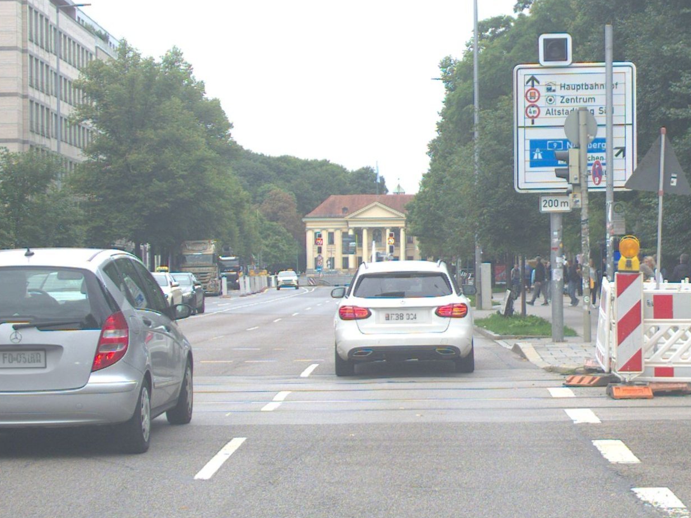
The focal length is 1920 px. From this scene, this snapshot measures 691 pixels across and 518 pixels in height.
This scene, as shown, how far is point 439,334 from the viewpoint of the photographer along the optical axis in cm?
2320

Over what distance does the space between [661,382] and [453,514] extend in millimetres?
8790

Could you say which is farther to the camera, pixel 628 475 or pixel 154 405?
pixel 154 405

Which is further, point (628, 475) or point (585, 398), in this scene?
point (585, 398)

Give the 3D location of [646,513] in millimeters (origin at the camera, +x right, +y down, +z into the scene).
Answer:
(1783, 1501, 11276)

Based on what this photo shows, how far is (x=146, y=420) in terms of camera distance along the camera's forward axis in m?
13.9

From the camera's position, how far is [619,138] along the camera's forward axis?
36323mm

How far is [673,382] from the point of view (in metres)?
19.7

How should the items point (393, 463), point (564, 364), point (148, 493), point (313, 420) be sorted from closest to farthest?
point (148, 493), point (393, 463), point (313, 420), point (564, 364)

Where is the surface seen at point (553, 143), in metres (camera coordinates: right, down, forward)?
(3.96, -2.19, 36.50)

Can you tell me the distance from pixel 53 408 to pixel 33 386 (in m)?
0.23

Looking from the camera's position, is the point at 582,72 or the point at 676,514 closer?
the point at 676,514

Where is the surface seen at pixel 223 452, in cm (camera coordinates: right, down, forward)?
(-95, 150, 1499)

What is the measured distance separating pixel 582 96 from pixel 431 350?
47.1 ft

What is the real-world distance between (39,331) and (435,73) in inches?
925

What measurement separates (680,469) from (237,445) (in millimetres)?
3811

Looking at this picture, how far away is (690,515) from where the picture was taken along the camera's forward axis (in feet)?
37.0

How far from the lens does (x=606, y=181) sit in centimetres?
3633

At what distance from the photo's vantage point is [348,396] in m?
21.0

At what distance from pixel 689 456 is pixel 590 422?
2.75 meters

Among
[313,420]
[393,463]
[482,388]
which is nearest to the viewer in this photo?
[393,463]

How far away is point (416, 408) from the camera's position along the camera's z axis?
18985 millimetres

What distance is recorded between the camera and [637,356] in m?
19.4
